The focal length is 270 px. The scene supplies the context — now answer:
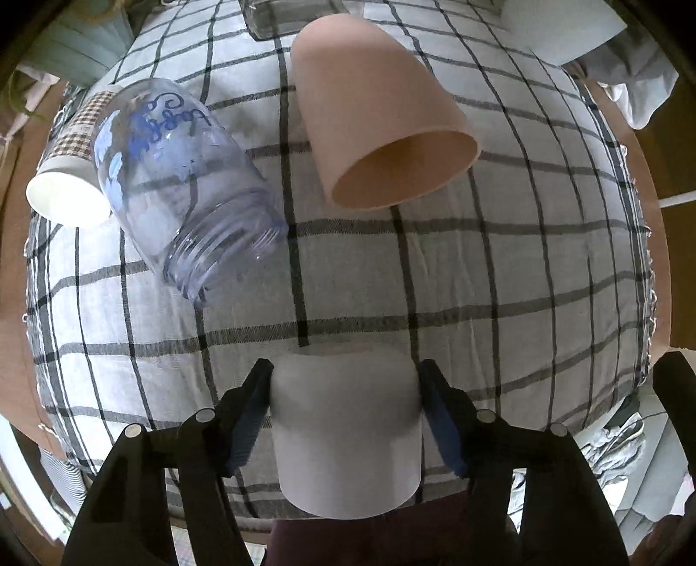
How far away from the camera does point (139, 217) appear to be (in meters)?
0.07

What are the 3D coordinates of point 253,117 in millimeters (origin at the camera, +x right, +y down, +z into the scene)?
(-59, -115, 138)

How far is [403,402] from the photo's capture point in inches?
3.65

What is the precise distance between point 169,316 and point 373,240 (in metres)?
0.13

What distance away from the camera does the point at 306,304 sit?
5.54 inches

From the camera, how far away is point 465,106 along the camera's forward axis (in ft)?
0.48

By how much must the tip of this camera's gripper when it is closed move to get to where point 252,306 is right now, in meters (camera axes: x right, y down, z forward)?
(-0.050, -0.029, 0.008)

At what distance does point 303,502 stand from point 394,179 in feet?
0.53

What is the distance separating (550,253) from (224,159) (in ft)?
0.68

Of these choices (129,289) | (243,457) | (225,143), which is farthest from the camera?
(129,289)

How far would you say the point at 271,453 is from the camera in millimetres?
140

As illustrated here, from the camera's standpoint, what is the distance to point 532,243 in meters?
0.15

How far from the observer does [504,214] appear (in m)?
0.15

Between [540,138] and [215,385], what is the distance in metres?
0.31

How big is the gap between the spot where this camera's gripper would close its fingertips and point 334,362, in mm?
39

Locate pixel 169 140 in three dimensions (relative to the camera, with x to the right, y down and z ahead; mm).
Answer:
(-67, -59, 73)

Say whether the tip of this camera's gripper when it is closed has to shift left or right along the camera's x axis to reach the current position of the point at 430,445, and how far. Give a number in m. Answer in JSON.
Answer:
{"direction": "right", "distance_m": 0.054}

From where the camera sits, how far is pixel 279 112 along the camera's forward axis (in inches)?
5.46

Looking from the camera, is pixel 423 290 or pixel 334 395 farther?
pixel 423 290

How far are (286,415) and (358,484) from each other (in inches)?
1.53

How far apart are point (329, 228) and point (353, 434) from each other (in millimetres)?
102

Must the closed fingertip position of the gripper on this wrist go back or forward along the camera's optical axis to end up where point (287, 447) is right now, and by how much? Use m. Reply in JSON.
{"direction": "back", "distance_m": 0.039}

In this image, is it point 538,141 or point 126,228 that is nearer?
point 126,228

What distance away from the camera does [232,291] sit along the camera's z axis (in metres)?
0.14

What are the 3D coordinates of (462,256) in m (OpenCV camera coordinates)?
(0.069, -0.023, 0.146)

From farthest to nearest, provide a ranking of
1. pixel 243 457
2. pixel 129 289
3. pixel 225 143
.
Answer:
pixel 129 289, pixel 225 143, pixel 243 457

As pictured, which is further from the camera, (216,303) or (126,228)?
(216,303)
